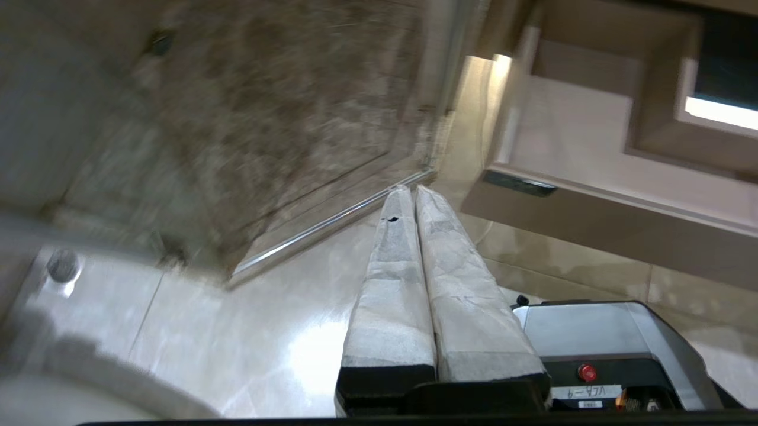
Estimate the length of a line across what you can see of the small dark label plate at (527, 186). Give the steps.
True size ≈ 10.4 cm
Opposite edges: (482, 175), (552, 193)
Size in the image = √((552 − 482)² + (193 − 175)²) = 72 px
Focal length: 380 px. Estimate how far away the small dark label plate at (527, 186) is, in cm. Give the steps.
Depth = focal length × true size / size in the image = 380 × 10.4 / 72 = 54.9 cm
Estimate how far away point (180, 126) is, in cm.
104.2
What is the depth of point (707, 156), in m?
0.69
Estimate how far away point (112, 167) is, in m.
1.02
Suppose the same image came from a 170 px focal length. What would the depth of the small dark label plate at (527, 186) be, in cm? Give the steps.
Depth = focal length × true size / size in the image = 170 × 10.4 / 72 = 24.6 cm
